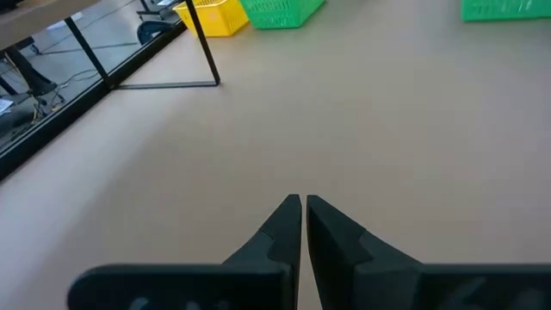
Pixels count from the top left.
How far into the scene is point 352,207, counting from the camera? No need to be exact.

20 centimetres

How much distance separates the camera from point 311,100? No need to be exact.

30 centimetres

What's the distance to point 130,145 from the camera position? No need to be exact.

32 centimetres

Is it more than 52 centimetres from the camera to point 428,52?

no

